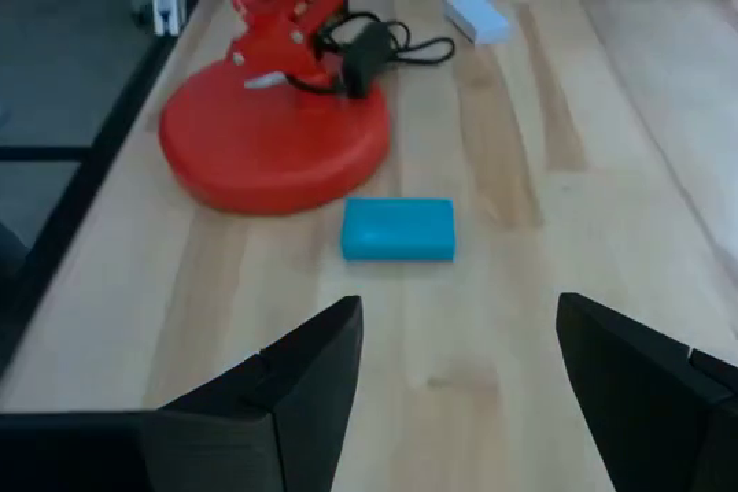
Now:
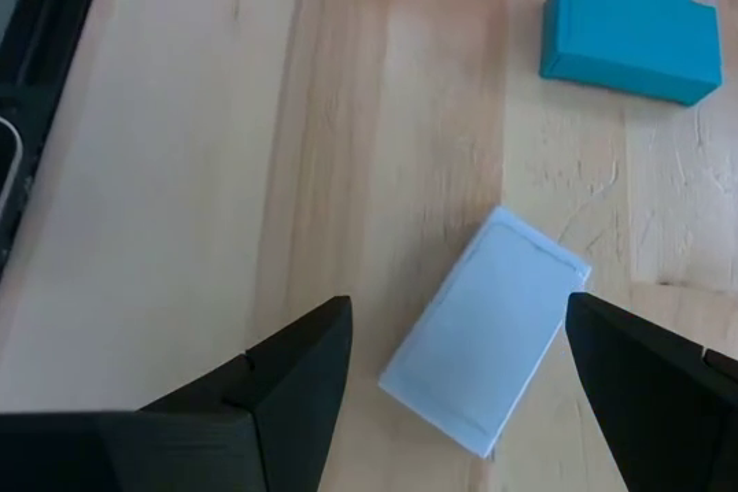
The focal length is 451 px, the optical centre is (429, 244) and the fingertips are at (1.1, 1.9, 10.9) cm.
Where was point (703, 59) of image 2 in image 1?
[442, 233]
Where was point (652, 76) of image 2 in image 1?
[409, 248]
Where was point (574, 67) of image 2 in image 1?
[361, 251]
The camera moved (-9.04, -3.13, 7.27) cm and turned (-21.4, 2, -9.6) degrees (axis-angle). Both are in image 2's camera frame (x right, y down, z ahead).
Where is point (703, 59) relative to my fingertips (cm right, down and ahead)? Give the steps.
Match in image 1: (442, 233)
Lens distortion: small
Without the rotation = (442, 233) rotated by (21.4, -2, 9.6) degrees = (443, 57)
Disparity in x = 443 - 703 = -260 px
Pixels from centre = 443 - 429 = 14 px
Depth = (focal length * move right - pixels from centre * move ahead) / disparity = (451 * (-9.04) - 14 * 7.27) / (-260) = (-4077.04 - 101.78) / (-260) = -4178.82 / (-260) = 16.1 cm
Right of the camera: about 9.9 cm
Down from the camera: about -6.7 cm
Offset = (right, down, depth) - fingertips = (9.9, -6.7, 16.1) - (1.1, 1.9, 10.9) = (8.8, -8.6, 5.2) cm
Between the fingers? no
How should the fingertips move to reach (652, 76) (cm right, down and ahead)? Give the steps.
Match in image 1: (409, 248)
Lens distortion: small
Without the rotation = (409, 248) rotated by (21.4, -2, 9.6) degrees = (406, 67)
Disparity in x = 406 - 652 = -246 px
Pixels from centre = 406 - 429 = -23 px
Depth = (focal length * move right - pixels from centre * move ahead) / disparity = (451 * (-9.04) - (-23) * 7.27) / (-246) = (-4077.04 - (-167.21)) / (-246) = -3909.83 / (-246) = 15.9 cm
Right of the camera = (x - centre x) * depth / focal length = (652 - 429) * 15.9 / 451 = 7.9 cm
Down from the camera = (y - centre y) * depth / focal length = (76 - 244) * 15.9 / 451 = -5.9 cm
Offset = (right, down, depth) - fingertips = (7.9, -5.9, 15.9) - (1.1, 1.9, 10.9) = (6.8, -7.8, 5.0) cm
Between the fingers? no
